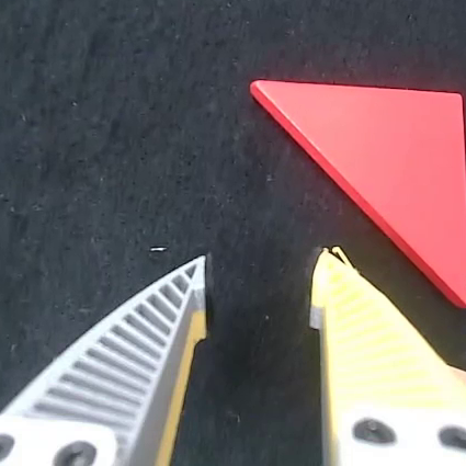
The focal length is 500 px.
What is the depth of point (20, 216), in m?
0.147
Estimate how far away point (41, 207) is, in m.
0.148
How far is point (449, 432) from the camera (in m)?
0.073
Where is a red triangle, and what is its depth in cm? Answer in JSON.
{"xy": [382, 170], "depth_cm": 15.7}
